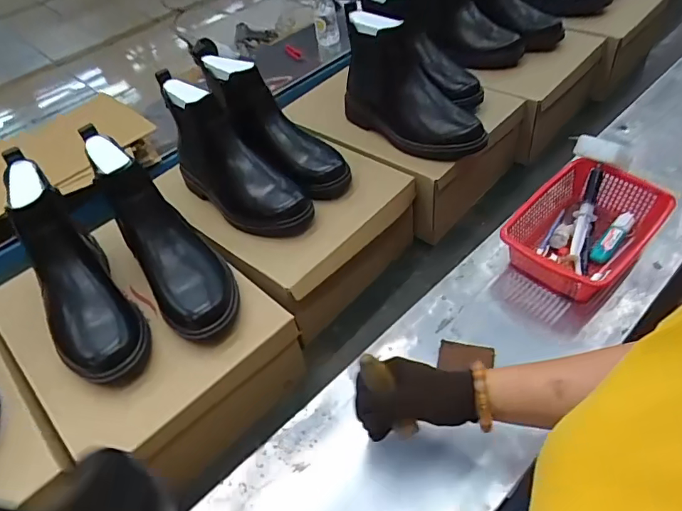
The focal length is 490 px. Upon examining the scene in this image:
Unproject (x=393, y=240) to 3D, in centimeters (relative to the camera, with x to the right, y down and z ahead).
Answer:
(7.6, -2.2, 70.4)

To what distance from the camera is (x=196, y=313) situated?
526 mm

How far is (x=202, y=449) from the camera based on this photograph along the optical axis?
0.532 m

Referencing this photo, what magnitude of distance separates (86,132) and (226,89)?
0.186m

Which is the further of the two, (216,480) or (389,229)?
(389,229)

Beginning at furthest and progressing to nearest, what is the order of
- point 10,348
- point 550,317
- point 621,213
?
1. point 621,213
2. point 550,317
3. point 10,348

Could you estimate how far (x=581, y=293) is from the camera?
644mm

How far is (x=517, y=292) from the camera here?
674 millimetres

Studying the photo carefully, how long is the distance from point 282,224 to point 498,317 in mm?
312

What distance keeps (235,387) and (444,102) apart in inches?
18.10

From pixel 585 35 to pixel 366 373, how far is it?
79.8 cm

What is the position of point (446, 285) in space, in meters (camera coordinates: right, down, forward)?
(0.150, 0.042, 0.696)

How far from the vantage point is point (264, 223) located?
0.643 meters

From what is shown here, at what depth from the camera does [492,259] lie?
27.64 inches

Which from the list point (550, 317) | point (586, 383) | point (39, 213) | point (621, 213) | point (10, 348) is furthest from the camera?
point (621, 213)

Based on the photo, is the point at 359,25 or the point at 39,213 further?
the point at 359,25

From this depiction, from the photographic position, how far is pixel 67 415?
50.6 centimetres

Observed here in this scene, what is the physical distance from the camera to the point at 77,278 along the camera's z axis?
520 millimetres

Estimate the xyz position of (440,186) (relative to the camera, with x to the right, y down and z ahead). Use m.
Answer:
(0.142, -0.099, 0.698)

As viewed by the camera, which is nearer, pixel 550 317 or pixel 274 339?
pixel 274 339

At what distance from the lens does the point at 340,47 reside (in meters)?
1.309

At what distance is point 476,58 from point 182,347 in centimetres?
66.6

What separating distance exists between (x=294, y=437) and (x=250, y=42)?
1.264 m
